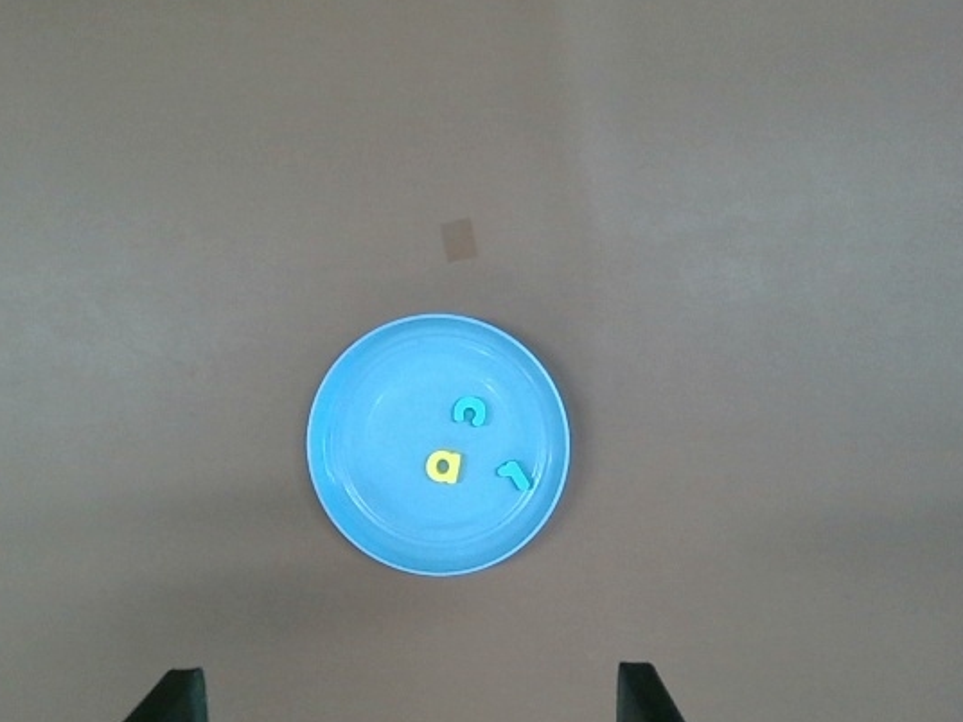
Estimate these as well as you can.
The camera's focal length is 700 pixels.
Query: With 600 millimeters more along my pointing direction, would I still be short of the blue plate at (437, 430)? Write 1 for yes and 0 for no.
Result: 0
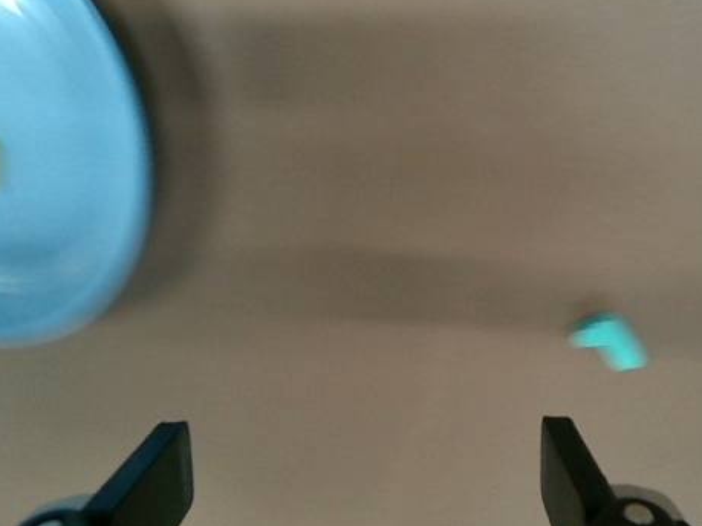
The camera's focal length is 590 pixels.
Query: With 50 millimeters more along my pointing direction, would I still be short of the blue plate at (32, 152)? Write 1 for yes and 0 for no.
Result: 1
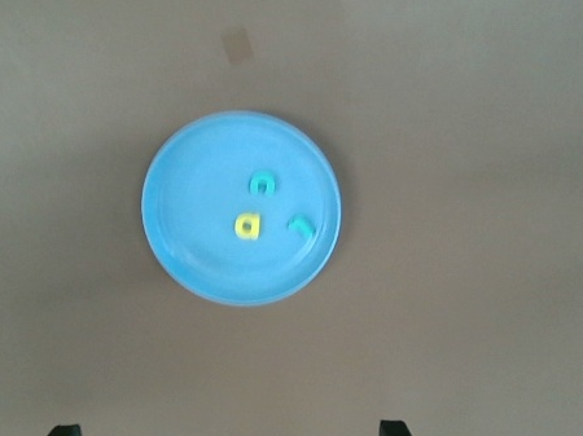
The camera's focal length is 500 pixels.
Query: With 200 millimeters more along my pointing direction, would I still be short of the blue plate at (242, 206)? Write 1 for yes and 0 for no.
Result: 1
